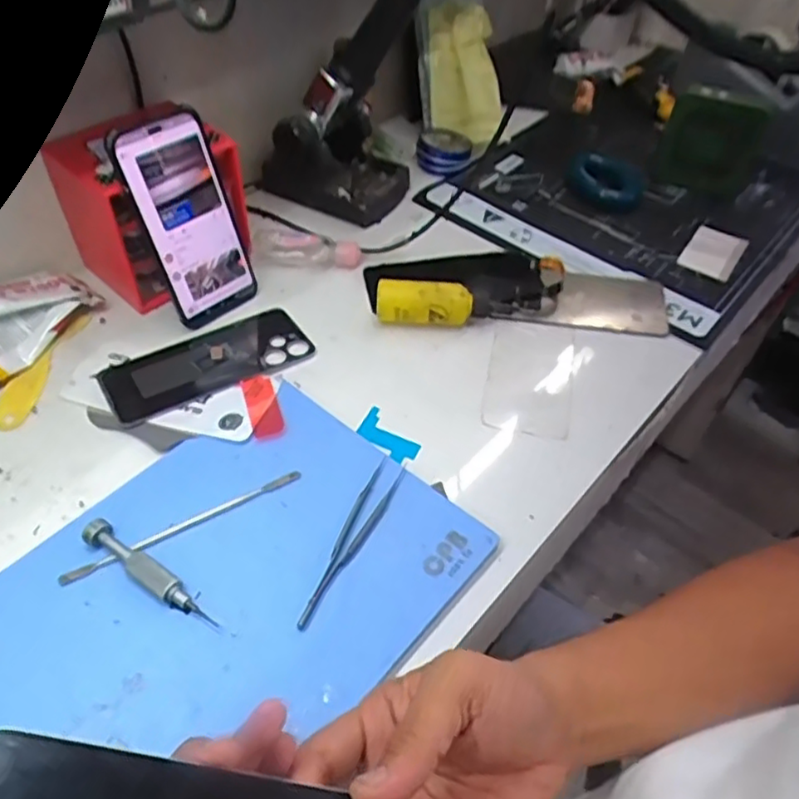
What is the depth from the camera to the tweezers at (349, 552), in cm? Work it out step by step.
Opposite edges: (403, 464), (300, 632)
True size parallel to the image plane ~ 12.9 cm
Size in pixels = sqrt((403 - 300)**2 + (632 - 464)**2) = 197 px
Focal length ~ 660 px
Distance = focal length * true size / size in pixels = 660 * 12.9 / 197 = 43.2 cm
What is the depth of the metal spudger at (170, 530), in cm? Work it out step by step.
Opposite edges: (59, 582), (301, 474)
True size parallel to the image plane ~ 17.5 cm
Size in pixels = sqrt((301 - 59)**2 + (582 - 474)**2) = 265 px
Distance = focal length * true size / size in pixels = 660 * 17.5 / 265 = 43.6 cm
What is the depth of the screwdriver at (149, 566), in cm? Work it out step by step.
Opposite edges: (87, 524), (218, 627)
True size parallel to the image plane ~ 10.2 cm
Size in pixels = sqrt((218 - 87)**2 + (627 - 524)**2) = 167 px
Distance = focal length * true size / size in pixels = 660 * 10.2 / 167 = 40.3 cm
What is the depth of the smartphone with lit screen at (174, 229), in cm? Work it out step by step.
Opposite edges: (149, 121), (225, 313)
True size parallel to the image plane ~ 16.7 cm
Size in pixels = sqrt((225 - 149)**2 + (313 - 121)**2) = 206 px
Distance = focal length * true size / size in pixels = 660 * 16.7 / 206 = 53.5 cm
